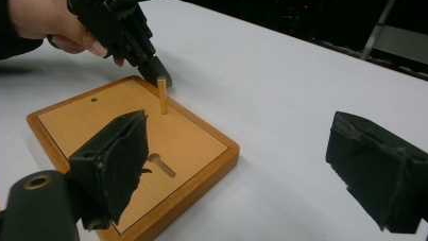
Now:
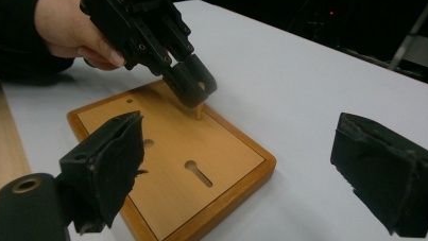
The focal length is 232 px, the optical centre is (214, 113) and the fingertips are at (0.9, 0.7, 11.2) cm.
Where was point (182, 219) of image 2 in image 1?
[143, 210]
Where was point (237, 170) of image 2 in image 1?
[200, 159]
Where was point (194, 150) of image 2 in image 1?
[158, 143]
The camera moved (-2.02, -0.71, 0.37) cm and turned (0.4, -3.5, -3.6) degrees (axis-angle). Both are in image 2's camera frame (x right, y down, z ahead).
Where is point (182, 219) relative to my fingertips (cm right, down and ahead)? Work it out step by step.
Match in image 1: (143, 210)
Lens distortion: small
Without the rotation = (143, 210) rotated by (-0.4, 3.5, 3.6) degrees = (152, 206)
Shift in x = 152 − 182 = -30 px
Pixels from centre = 152 − 214 = -62 px
Depth = (focal length × move right − pixels from centre × move ahead) / shift = (232 × (-2.02) − (-62) × 0.37) / (-30) = (-468.64 − (-22.94)) / (-30) = -445.7 / (-30) = 14.9 cm
Right of the camera = (x − centre x) × depth / focal length = (182 − 214) × 14.9 / 232 = -2.1 cm
Down from the camera = (y − centre y) × depth / focal length = (219 − 113) × 14.9 / 232 = 6.8 cm
From the fingertips = (right, down, depth) − fingertips = (-2.1, 6.8, 14.9) − (0.9, 0.7, 11.2) = (-3.0, 6.1, 3.7) cm
Would the fingertips close on that exact spot? no
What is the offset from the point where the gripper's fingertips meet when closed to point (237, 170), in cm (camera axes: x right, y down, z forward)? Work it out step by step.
Match in image 1: (200, 159)
Lens distortion: small
Without the rotation = (200, 159) rotated by (-0.4, 3.5, 3.6) degrees = (211, 160)
Shift in x = 211 − 237 = -26 px
Pixels from centre = 211 − 214 = -3 px
Depth = (focal length × move right − pixels from centre × move ahead) / shift = (232 × (-2.02) − (-3) × 0.37) / (-26) = (-468.64 − (-1.11)) / (-26) = -467.53 / (-26) = 18.0 cm
Right of the camera = (x − centre x) × depth / focal length = (237 − 214) × 18.0 / 232 = 1.8 cm
Down from the camera = (y − centre y) × depth / focal length = (170 − 113) × 18.0 / 232 = 4.4 cm
From the fingertips = (right, down, depth) − fingertips = (1.8, 4.4, 18.0) − (0.9, 0.7, 11.2) = (0.9, 3.7, 6.8) cm
Would the fingertips close on that exact spot? no
